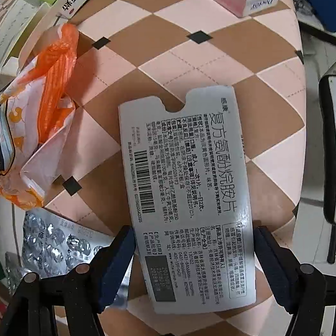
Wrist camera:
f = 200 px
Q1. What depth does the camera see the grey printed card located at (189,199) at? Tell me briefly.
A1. The grey printed card located at (189,199) sits about 10.1 centimetres away.

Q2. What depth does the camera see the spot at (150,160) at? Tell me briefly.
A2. The spot at (150,160) sits about 10.5 centimetres away.

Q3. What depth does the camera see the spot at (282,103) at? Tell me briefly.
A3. The spot at (282,103) sits about 9.9 centimetres away.

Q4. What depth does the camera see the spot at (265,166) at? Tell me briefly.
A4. The spot at (265,166) sits about 10.0 centimetres away.

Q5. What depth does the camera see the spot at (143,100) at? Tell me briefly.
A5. The spot at (143,100) sits about 10.8 centimetres away.

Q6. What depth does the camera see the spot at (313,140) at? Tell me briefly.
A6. The spot at (313,140) sits about 73.5 centimetres away.

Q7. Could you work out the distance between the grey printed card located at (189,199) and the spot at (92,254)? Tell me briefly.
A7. Close to 7.5 centimetres.

